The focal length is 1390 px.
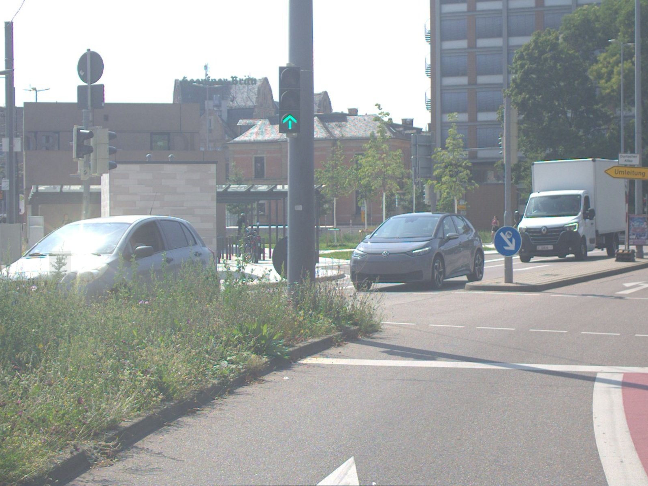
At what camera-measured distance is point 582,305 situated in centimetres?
2258

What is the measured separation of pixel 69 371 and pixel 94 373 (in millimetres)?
403

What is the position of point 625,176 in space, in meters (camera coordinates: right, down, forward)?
(8.22, -1.79, 37.92)

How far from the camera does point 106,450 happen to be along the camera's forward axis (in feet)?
26.1

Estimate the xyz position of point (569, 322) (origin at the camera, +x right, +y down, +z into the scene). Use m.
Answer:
(3.39, 1.09, 19.21)

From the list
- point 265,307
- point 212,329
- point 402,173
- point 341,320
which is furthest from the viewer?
point 402,173

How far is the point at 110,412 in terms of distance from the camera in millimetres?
8645

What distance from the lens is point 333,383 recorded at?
1227 cm

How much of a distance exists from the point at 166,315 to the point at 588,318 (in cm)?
857

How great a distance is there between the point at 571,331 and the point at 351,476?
1025 cm

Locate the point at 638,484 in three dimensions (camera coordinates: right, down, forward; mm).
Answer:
(1820, 1388, 8057)

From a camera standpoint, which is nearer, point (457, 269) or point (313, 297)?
point (313, 297)

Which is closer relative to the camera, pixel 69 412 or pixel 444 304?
pixel 69 412

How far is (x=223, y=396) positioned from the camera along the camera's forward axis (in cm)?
1123

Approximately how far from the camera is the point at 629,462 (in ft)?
28.5

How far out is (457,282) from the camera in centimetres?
2803

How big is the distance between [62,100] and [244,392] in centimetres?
6213

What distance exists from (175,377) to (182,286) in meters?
3.38

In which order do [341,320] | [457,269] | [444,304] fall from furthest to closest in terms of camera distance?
[457,269] > [444,304] > [341,320]

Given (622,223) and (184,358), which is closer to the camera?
(184,358)

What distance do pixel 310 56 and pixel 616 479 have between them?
9787mm

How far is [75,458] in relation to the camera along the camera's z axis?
778 centimetres

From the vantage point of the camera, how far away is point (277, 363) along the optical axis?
12.6m
